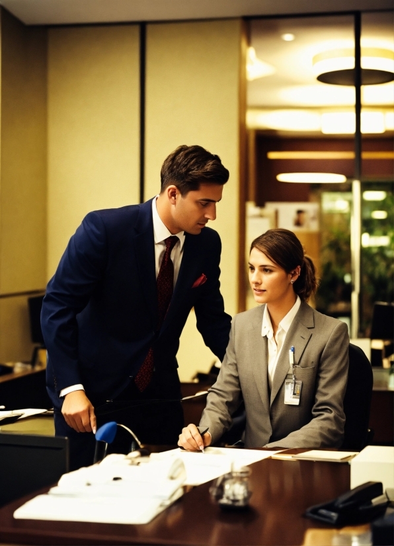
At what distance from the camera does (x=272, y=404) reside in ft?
7.66

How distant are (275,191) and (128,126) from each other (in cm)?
137

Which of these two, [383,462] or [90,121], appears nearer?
[383,462]

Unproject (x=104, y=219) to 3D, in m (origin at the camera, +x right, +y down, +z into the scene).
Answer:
(-0.33, -0.19, 2.39)

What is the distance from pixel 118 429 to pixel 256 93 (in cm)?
393

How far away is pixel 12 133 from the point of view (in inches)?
193

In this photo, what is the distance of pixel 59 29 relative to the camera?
17.6 feet

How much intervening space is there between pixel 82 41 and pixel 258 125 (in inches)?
64.0

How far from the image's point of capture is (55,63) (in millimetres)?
5379

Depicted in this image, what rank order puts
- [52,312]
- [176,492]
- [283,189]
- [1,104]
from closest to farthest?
[176,492], [52,312], [1,104], [283,189]

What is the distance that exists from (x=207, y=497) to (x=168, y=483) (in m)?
0.10

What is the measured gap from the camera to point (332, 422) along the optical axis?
2219 millimetres

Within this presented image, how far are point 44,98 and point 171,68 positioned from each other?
1054 mm

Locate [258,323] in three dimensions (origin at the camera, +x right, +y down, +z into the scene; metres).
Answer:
(0.23, 0.19, 2.47)

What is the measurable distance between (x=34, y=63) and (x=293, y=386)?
12.9ft

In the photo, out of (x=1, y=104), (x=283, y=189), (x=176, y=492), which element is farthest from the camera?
(x=283, y=189)

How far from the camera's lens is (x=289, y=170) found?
6199 mm

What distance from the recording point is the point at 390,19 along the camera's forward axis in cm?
502

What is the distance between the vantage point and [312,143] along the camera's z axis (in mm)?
6199

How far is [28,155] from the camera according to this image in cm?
514

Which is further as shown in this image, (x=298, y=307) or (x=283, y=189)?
(x=283, y=189)

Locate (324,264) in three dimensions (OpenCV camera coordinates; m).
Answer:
(1.37, -0.10, 7.20)

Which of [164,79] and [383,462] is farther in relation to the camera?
[164,79]
